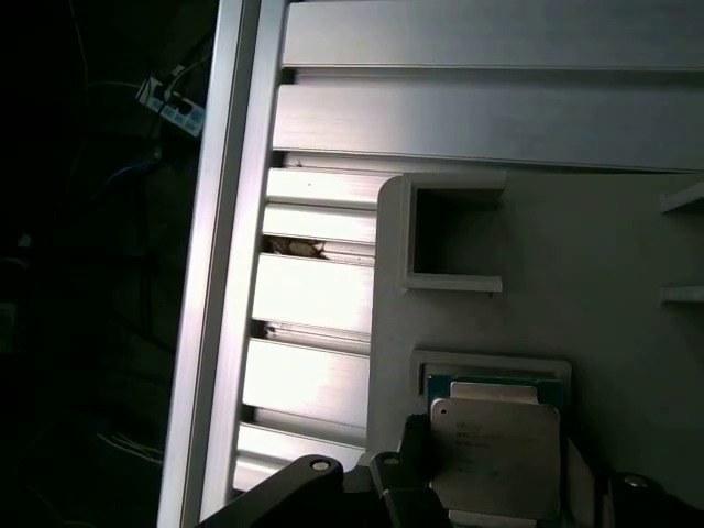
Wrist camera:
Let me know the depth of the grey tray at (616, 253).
15.4 cm.

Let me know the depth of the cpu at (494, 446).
11.9 cm.

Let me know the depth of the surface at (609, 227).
15.5 cm.

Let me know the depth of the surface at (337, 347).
18.8 cm.

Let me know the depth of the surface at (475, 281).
13.4 cm.

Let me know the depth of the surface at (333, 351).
18.6 cm.

